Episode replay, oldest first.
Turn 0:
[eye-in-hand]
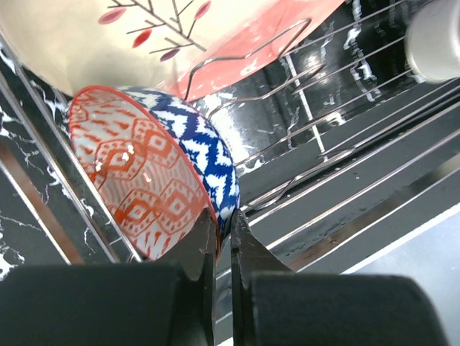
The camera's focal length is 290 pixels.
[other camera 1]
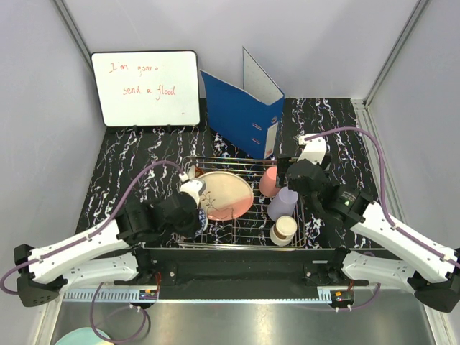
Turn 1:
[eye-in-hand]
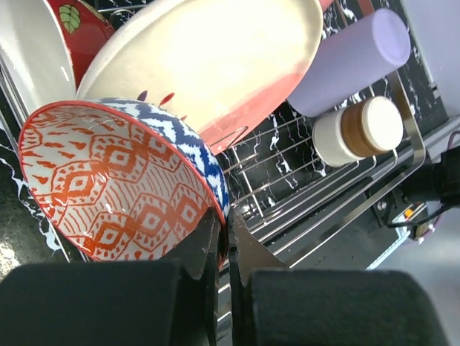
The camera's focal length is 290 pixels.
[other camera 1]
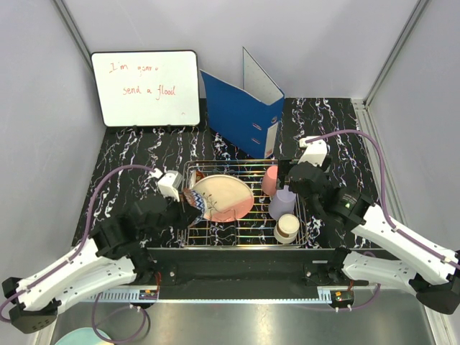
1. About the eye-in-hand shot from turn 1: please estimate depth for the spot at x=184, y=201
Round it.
I'd say 18cm.
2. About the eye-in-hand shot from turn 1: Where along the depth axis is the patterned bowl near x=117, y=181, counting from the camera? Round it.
18cm from the camera.
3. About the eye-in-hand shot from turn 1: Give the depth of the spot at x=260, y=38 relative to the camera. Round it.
The camera is 20cm from the spot at x=260, y=38.
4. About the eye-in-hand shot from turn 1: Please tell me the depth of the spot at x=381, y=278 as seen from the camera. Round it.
Approximately 3cm.
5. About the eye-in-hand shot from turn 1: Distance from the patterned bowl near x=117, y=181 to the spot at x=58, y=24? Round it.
Somewhere around 10cm.
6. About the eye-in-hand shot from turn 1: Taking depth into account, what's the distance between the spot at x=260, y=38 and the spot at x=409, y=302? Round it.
Around 20cm.
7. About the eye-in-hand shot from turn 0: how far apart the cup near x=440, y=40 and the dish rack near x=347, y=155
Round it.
Close to 13cm.
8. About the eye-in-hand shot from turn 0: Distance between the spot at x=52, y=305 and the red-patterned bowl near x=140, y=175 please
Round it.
That's roughly 17cm.
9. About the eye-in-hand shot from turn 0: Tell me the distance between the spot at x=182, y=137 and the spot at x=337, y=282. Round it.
Around 10cm, point to point.
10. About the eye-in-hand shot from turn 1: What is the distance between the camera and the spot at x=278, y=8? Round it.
Approximately 18cm.
